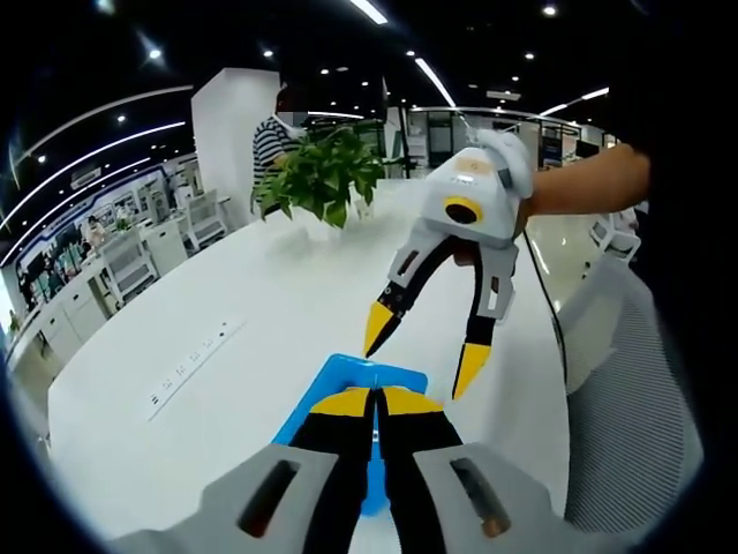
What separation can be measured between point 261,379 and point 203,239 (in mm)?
2497

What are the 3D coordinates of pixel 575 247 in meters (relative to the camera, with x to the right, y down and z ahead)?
(2.541, -0.394, 2.284)

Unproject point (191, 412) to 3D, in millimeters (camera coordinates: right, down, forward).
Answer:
(-276, 203, 250)

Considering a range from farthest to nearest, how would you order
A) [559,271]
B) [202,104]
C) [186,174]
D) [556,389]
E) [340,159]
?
[186,174], [202,104], [559,271], [340,159], [556,389]

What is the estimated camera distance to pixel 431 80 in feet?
12.118

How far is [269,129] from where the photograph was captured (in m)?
1.221

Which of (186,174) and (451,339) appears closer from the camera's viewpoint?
(451,339)

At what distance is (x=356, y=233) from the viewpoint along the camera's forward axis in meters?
0.786

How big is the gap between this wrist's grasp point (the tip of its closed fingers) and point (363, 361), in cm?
17.1

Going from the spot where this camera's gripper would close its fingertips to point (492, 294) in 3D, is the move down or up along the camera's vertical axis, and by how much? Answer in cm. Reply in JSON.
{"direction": "up", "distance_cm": 4.6}

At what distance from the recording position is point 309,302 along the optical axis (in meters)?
0.481

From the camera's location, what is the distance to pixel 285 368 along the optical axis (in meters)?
0.337

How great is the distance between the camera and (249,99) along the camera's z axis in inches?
87.86

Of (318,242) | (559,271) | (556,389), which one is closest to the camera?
(556,389)

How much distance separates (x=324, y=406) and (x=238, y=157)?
3.223 meters

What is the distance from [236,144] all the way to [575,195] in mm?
3263

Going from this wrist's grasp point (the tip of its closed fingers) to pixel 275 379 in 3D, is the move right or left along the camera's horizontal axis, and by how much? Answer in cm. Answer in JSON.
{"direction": "left", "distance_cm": 15.1}

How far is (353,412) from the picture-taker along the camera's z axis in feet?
0.278

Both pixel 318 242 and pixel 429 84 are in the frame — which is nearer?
pixel 318 242

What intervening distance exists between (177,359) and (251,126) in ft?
10.522

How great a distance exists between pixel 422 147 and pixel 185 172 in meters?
5.832

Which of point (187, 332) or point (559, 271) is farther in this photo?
point (559, 271)

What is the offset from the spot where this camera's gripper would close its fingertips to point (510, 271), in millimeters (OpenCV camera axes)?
(107, -64, 61)

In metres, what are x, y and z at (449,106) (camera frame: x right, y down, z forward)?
(1.901, -4.373, 4.876)

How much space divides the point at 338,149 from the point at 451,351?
598mm

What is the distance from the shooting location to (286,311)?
462mm

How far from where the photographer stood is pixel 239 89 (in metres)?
2.038
